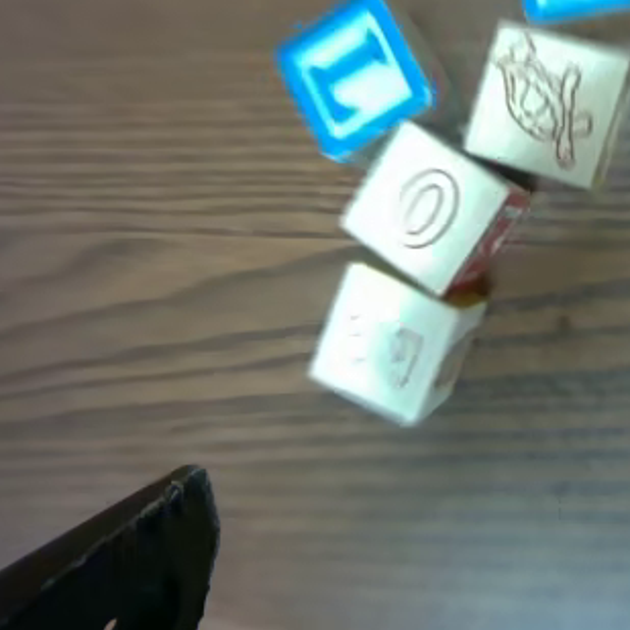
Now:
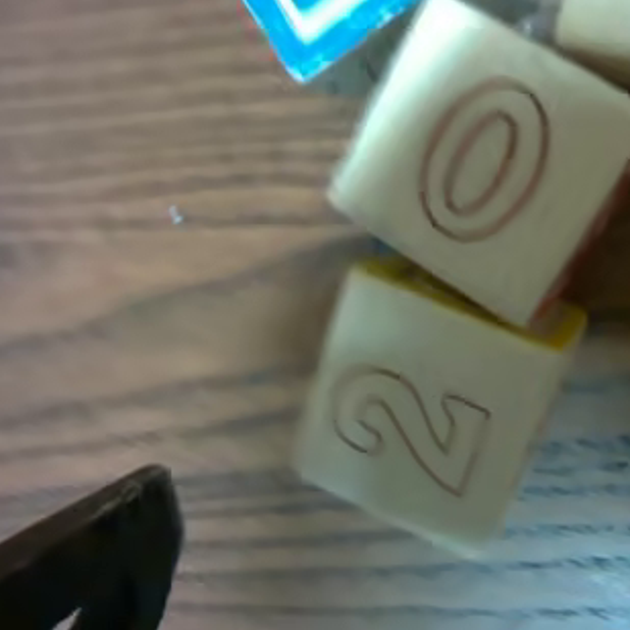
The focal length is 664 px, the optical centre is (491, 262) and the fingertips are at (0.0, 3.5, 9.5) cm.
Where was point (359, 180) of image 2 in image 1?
[360, 215]
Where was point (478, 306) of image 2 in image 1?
[418, 285]
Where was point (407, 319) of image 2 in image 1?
[381, 291]
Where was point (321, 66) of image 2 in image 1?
[342, 153]
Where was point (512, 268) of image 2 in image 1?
[437, 264]
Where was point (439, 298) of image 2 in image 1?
[399, 281]
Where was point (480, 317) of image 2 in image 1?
[419, 290]
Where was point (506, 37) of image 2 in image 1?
[439, 148]
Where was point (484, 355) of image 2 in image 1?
[420, 310]
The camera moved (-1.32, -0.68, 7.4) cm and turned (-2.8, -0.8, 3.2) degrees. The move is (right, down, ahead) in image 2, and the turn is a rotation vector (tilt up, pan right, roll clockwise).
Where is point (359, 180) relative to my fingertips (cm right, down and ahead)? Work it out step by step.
Match in image 1: (360, 215)
Lens distortion: small
Without the rotation = (360, 215) rotated by (2.8, 0.8, -3.2) degrees = (366, 190)
Shift in y = 190 - 180 = 10 px
Pixels from centre = 190 - 262 = -72 px
Depth = (focal length * move down - pixels from centre * move ahead) / shift = (664 * (-0.68) - (-72) * 7.4) / 10 = (-451.52 - (-532.8)) / 10 = 81.28 / 10 = 8.1 cm
Right of the camera = (x - centre x) * depth / focal length = (359 - 491) * 8.1 / 664 = -1.6 cm
Down from the camera = (y - centre y) * depth / focal length = (180 - 262) * 8.1 / 664 = -1.0 cm
Offset = (right, down, depth) - fingertips = (-1.6, -1.0, 8.1) - (0.0, 3.5, 9.5) = (-1.6, -4.5, -1.4) cm
Would the fingertips close on that exact spot? no
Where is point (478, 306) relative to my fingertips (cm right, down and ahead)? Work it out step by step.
Match in image 1: (418, 285)
Lens distortion: small
Without the rotation = (418, 285) rotated by (2.8, 0.8, -3.2) degrees = (428, 256)
Shift in x = 428 - 478 = -50 px
Pixels from centre = 428 - 491 = -63 px
Depth = (focal length * move right - pixels from centre * move ahead) / shift = (664 * (-1.32) - (-63) * 7.4) / (-50) = (-876.48 - (-466.2)) / (-50) = -410.28 / (-50) = 8.2 cm
Right of the camera = (x - centre x) * depth / focal length = (478 - 491) * 8.2 / 664 = -0.2 cm
Down from the camera = (y - centre y) * depth / focal length = (306 - 262) * 8.2 / 664 = 0.5 cm
Offset = (right, down, depth) - fingertips = (-0.2, 0.5, 8.2) - (0.0, 3.5, 9.5) = (-0.2, -3.0, -1.3) cm
Would the fingertips close on that exact spot? no
